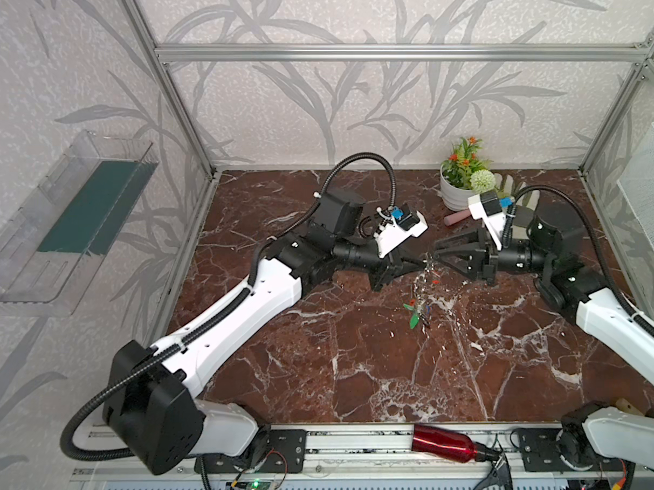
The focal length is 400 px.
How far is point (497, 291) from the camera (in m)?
0.978
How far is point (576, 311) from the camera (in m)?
0.574
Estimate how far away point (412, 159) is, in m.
1.268
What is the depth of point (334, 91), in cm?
108.3
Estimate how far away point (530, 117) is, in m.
1.155
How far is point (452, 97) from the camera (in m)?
1.103
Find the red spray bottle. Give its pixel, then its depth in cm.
(441, 443), 72.7 cm
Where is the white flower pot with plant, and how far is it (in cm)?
(463, 174), 103.0 cm
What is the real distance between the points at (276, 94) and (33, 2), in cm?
51.4
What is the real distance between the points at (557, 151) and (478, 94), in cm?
35.4
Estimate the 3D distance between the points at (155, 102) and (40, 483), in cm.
80.4
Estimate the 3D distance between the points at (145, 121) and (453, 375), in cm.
93.5
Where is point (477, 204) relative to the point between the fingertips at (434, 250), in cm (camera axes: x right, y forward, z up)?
5.8, -6.7, 8.1
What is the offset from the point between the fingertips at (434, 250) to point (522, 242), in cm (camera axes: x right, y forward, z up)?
14.4, -2.3, 1.6
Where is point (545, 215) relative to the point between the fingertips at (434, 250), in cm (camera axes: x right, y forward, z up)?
15.5, -9.0, 6.4
